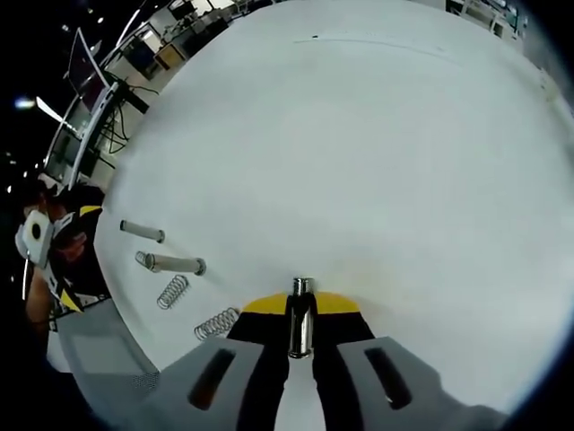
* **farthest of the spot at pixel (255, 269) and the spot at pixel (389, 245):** spot at pixel (255, 269)
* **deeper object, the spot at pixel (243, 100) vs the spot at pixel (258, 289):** spot at pixel (243, 100)
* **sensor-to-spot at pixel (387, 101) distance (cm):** 14.7
